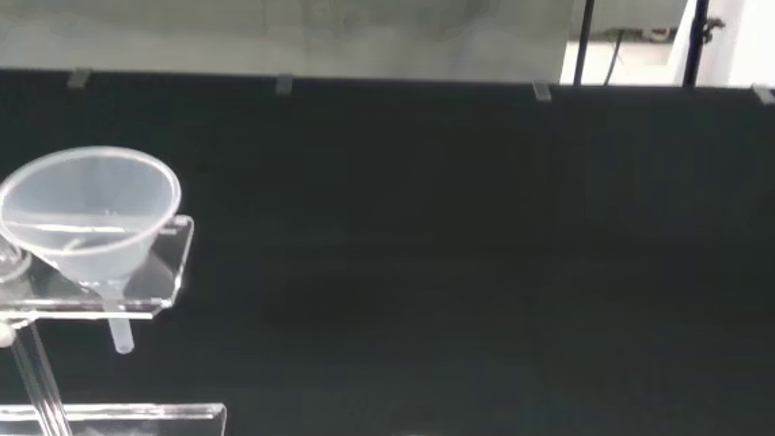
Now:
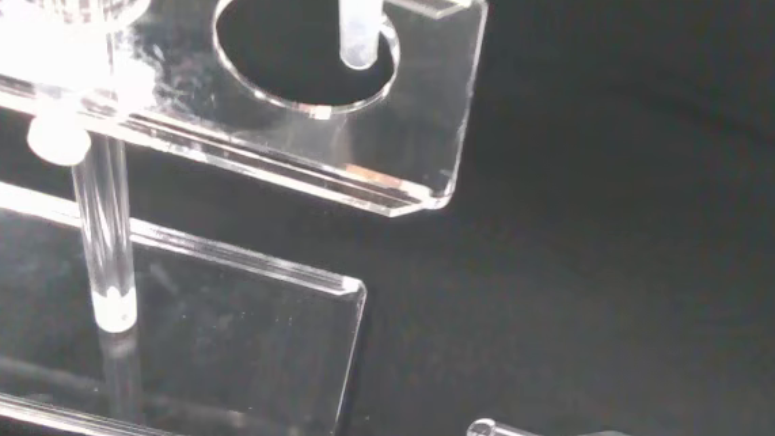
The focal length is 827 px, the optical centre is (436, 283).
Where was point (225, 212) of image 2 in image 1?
[129, 388]
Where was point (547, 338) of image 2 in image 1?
[353, 402]
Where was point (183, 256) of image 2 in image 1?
[105, 419]
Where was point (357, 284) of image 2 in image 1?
[220, 407]
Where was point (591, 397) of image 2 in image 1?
[387, 428]
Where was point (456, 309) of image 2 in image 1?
[289, 401]
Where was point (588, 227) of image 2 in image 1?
[374, 332]
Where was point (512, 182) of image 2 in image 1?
[318, 320]
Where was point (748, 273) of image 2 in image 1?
[489, 329]
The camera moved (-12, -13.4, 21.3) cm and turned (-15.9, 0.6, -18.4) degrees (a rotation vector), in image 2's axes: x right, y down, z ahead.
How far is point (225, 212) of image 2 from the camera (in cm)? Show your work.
Same point in image 1: (129, 388)
Lens distortion: small
Corrected for the turn = (129, 388) rotated by (15.9, -0.6, 18.4) degrees = (132, 54)
Shift in y = 54 − 212 = -158 px
Pixels from centre = 54 − 283 = -229 px
Depth = (focal length × move down − pixels from centre × move ahead) ÷ shift = (827 × (-13.4) − (-229) × 21.3) ÷ (-158) = (-11081.8 − (-4877.7)) ÷ (-158) = -6204.1 ÷ (-158) = 39.3 cm
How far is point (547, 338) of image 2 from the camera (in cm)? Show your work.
Same point in image 1: (353, 402)
Lens distortion: small
Corrected for the turn = (353, 402) rotated by (15.9, -0.6, 18.4) degrees = (347, 141)
Shift in x = 347 − 547 = -200 px
Pixels from centre = 347 − 436 = -89 px
Depth = (focal length × move right − pixels from centre × move ahead) ÷ shift = (827 × (-12) − (-89) × 21.3) ÷ (-200) = (-9924 − (-1895.7)) ÷ (-200) = -8028.3 ÷ (-200) = 40.1 cm
